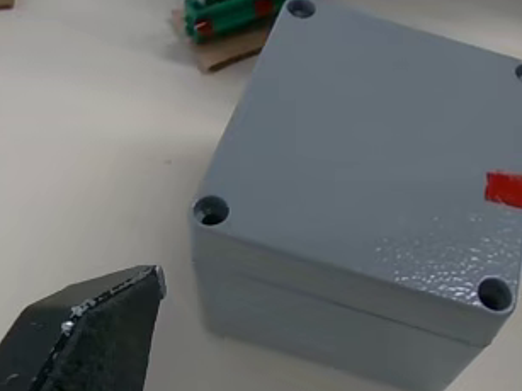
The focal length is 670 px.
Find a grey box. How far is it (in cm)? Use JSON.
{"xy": [361, 206], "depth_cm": 14.9}
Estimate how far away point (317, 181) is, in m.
0.151
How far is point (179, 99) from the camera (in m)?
0.235
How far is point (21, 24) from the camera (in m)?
0.244
